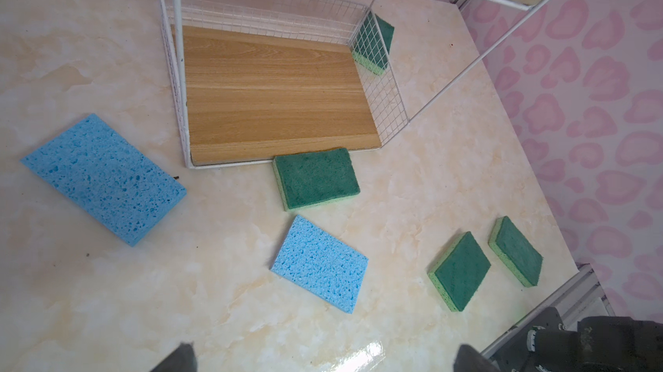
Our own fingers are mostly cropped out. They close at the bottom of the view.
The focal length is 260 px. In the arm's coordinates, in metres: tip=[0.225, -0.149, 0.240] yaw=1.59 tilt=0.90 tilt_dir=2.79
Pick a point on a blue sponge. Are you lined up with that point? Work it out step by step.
Blue sponge: at (87, 162)
Going straight down, the gripper lands at: (239, 326)
Gap right in the image: about -0.165 m
Gap up in the image: about 0.148 m
Image right, in the arm's axes = (cos(yaw), sin(yaw)) = (cos(1.59), sin(1.59)) = (-0.019, 1.000)
Image up, in the arm's axes = (-sin(yaw), cos(yaw)) = (-1.000, -0.019)
Move = gap right * image right + gap up * image up = -0.165 * (-0.019, 1.000) + 0.148 * (-1.000, -0.019) = (-0.145, -0.168) m
Goal = tip + move = (0.225, -0.149) + (-0.145, -0.168) = (0.080, -0.317) m
Distance to move = sqrt((-0.145)^2 + (-0.168)^2) = 0.222 m
Lined up (within 0.02 m)? 0.222 >= 0.02, so no
